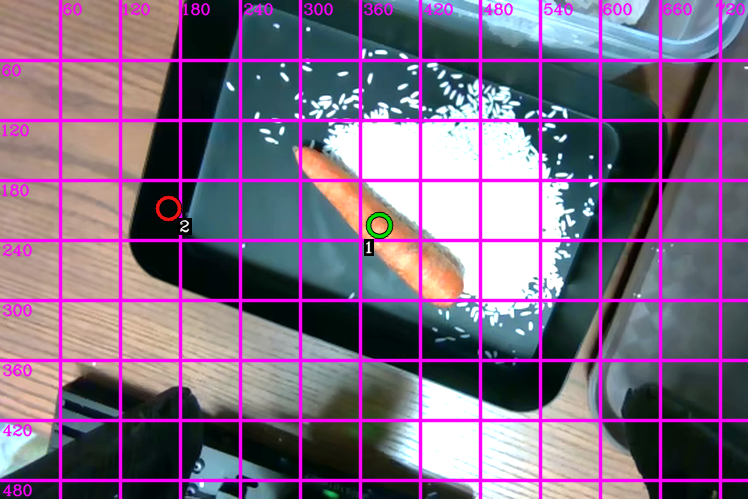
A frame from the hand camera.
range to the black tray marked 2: 29 centimeters
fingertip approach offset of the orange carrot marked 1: 18 centimeters
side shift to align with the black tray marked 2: 15 centimeters left
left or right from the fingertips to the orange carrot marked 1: Left
